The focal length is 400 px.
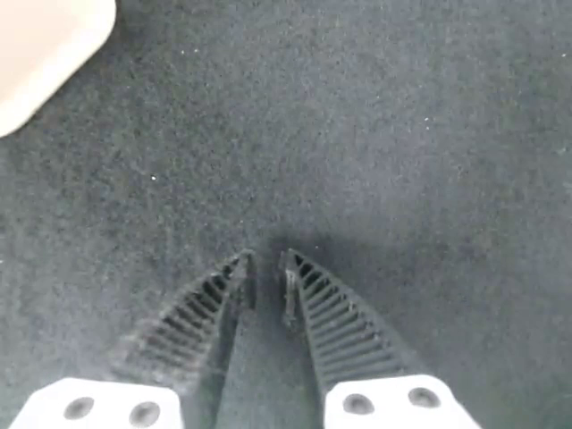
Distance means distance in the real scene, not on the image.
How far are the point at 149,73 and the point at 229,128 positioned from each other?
1.33 inches

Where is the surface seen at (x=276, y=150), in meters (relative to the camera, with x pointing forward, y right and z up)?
(0.144, -0.002, 0.020)

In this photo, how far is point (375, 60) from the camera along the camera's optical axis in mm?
147

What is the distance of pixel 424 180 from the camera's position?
0.476 feet

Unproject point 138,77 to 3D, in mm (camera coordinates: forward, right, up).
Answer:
(143, -50, 45)

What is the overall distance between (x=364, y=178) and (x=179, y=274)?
73 millimetres

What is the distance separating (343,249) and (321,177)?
2.7 centimetres

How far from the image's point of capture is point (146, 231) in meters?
0.141

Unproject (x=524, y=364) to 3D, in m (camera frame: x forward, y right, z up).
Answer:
(0.143, 0.085, -0.055)

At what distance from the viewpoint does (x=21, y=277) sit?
0.455 ft

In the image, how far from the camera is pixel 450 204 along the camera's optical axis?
145 mm

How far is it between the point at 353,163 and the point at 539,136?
6.8 centimetres

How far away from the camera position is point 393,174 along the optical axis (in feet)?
0.475

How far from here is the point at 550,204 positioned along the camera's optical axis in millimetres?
146

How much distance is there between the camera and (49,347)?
0.136 m

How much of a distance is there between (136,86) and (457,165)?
4.62 inches

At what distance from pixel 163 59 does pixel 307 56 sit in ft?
0.169

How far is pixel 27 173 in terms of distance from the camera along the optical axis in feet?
0.461
